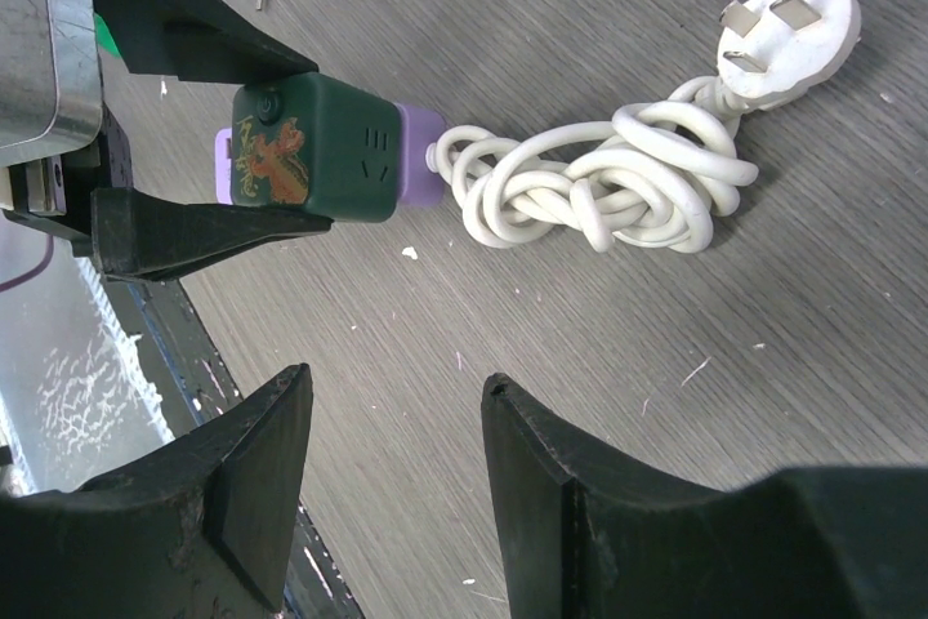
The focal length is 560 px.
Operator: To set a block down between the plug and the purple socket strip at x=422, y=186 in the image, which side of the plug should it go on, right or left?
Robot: left
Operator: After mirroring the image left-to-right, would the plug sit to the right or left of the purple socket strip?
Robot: left
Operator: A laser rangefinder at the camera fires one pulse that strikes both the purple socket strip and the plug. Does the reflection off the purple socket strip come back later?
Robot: yes
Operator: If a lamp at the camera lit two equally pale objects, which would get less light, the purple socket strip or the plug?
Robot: the purple socket strip
